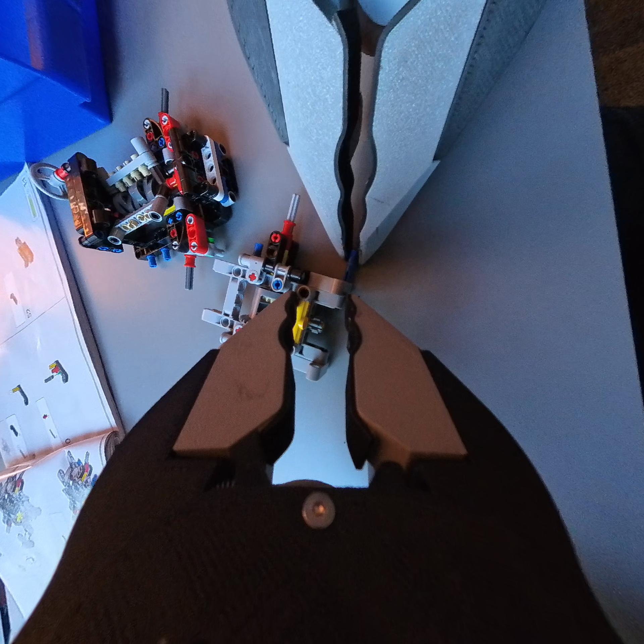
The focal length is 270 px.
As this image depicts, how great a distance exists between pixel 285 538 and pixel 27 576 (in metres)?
0.41

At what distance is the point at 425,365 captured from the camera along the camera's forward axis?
0.287 ft

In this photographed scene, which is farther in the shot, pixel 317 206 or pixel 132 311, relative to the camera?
pixel 132 311

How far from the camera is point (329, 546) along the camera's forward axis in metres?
0.04

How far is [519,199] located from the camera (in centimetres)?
13.0

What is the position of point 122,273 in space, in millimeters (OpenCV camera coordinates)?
(-165, -40, 224)

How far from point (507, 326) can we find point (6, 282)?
438mm

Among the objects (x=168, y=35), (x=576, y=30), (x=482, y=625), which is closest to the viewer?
(x=482, y=625)

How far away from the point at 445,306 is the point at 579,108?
0.334 ft

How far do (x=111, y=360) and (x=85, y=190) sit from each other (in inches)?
5.46

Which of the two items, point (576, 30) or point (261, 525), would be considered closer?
point (261, 525)

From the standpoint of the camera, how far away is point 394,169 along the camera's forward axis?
4.13 inches

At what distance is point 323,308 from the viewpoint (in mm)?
165

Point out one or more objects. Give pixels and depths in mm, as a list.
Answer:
- blue bin (41, 69): 163 mm
- small grey brick assembly (251, 275): 153 mm
- open instruction booklet (35, 330): 260 mm
- grey table (487, 314): 137 mm

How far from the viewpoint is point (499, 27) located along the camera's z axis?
72 mm

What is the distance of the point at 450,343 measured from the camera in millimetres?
143

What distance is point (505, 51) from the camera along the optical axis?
2.94 inches

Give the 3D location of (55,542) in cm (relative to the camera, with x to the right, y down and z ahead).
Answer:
(-24.5, 20.3, 24.8)
